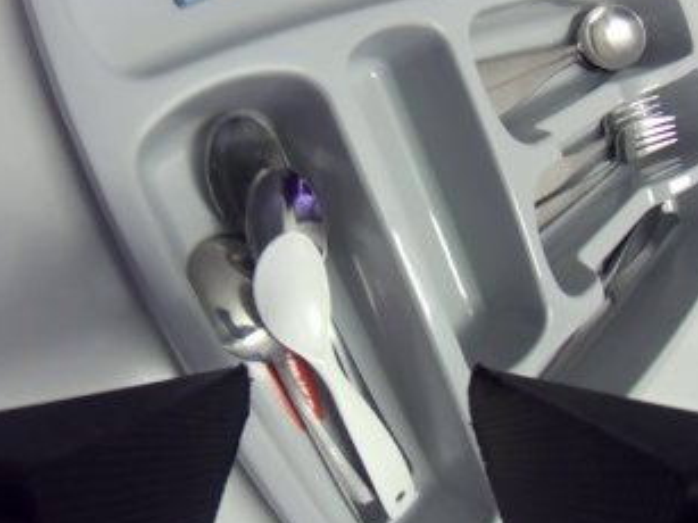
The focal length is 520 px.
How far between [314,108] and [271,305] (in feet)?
0.20

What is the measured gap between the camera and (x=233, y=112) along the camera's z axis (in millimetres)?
151

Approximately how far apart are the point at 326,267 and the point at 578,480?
120 mm

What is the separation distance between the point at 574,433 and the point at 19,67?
174mm

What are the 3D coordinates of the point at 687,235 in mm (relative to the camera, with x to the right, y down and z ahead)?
(241, -17, 311)

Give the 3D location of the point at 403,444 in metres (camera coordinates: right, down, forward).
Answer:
(0.021, 0.073, 0.196)

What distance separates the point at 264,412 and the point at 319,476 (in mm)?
37

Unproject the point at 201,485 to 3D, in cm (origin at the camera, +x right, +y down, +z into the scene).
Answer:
(-2.9, 4.4, 9.2)

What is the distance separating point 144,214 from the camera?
124 mm

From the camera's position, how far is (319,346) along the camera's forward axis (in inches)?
6.57

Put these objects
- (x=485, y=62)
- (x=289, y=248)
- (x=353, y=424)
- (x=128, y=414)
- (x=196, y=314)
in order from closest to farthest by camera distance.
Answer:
(x=128, y=414), (x=196, y=314), (x=289, y=248), (x=353, y=424), (x=485, y=62)

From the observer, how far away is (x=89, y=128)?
4.60 inches

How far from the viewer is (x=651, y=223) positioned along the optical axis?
1.015ft

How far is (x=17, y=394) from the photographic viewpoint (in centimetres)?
13.1

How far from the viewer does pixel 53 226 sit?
0.14 meters

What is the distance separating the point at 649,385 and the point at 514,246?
12.4 cm

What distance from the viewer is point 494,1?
170mm

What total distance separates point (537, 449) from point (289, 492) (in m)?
0.09

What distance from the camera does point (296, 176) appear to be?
0.15 m

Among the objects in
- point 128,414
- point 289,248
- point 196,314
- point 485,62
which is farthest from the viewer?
point 485,62

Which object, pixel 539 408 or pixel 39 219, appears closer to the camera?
pixel 539 408

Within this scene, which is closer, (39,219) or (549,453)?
(549,453)

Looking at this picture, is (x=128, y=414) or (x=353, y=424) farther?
(x=353, y=424)
